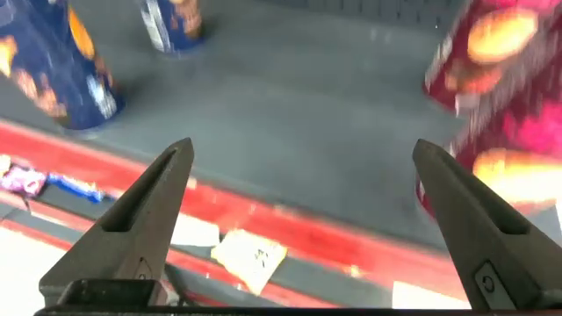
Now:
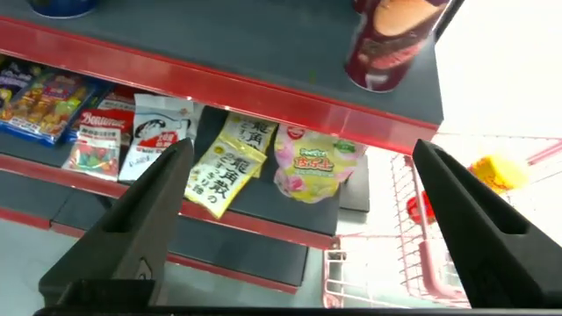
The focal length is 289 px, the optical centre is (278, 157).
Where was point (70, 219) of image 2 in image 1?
hidden
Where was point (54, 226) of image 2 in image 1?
hidden
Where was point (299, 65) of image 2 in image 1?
[352, 192]
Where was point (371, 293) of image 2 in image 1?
out of view
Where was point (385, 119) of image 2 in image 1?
hidden
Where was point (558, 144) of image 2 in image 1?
out of view
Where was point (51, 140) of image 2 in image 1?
[95, 196]
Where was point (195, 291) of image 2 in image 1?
out of view
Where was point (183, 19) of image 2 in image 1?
[209, 122]
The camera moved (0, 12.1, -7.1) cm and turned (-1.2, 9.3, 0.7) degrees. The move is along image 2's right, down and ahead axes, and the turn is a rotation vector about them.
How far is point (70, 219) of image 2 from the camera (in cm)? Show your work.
Match in image 1: hidden, so can't triangulate
Estimated depth ≈ 98.3 cm
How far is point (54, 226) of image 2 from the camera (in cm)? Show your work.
Match in image 1: hidden, so can't triangulate
Estimated depth ≈ 98.3 cm
